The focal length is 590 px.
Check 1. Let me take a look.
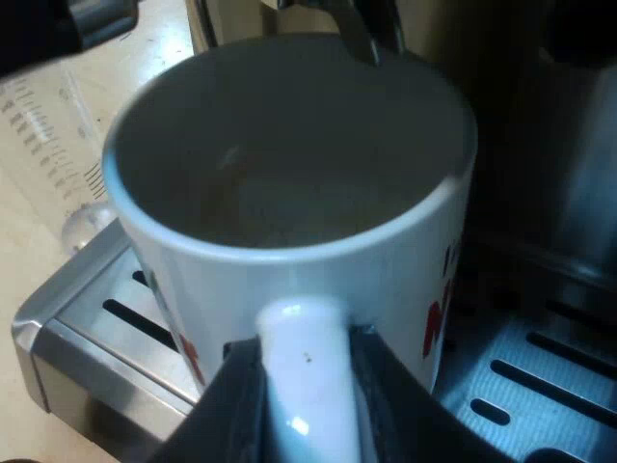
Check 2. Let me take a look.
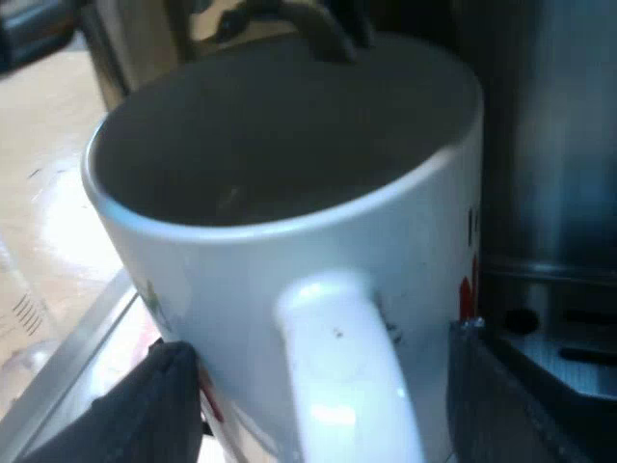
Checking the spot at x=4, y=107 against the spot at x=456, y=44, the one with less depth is the spot at x=456, y=44.
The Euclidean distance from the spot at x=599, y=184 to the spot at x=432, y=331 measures 0.09 m.
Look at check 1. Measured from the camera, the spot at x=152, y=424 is 0.20 m away.
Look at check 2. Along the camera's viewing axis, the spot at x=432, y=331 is 0.12 m out.
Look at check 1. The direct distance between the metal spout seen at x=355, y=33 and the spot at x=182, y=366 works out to 0.13 m.
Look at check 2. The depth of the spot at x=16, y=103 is 0.55 m.
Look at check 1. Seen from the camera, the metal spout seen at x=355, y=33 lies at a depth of 0.14 m.
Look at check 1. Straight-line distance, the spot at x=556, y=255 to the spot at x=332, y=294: 0.12 m.
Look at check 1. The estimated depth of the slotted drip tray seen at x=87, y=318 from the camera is 0.22 m.
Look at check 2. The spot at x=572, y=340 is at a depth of 0.19 m.
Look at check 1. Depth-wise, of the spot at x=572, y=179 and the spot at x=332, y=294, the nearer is the spot at x=332, y=294.
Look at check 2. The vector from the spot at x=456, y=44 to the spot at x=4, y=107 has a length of 0.52 m.
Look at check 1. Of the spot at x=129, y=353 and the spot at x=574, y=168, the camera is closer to the spot at x=574, y=168.
